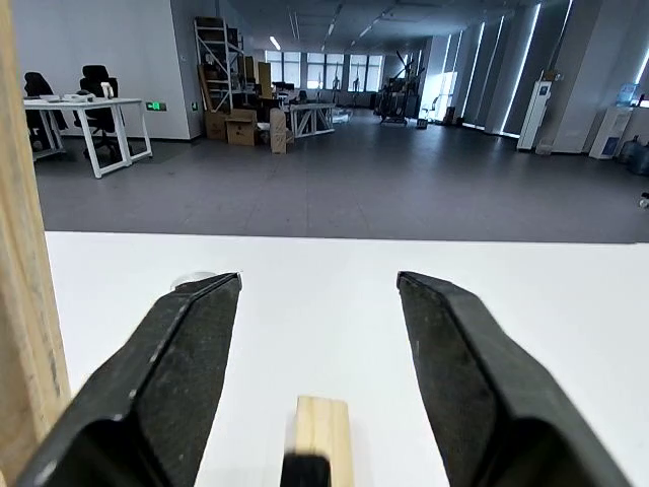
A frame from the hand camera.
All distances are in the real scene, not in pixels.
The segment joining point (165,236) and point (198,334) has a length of 457 millimeters.
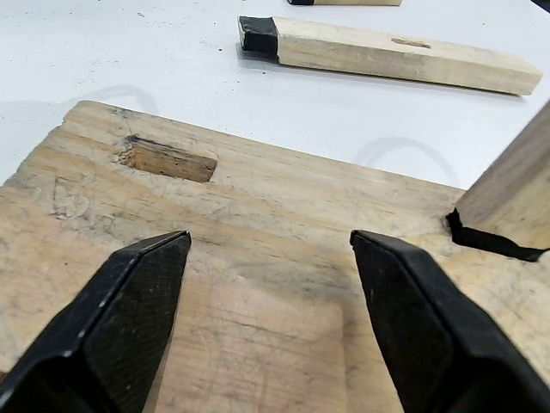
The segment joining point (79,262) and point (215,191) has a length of 57 millimeters.
